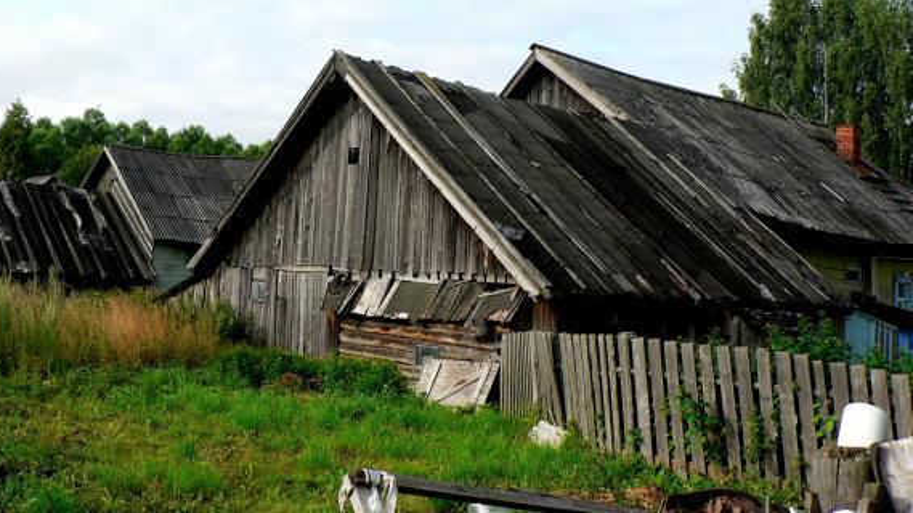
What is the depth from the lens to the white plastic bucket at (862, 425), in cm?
617.6
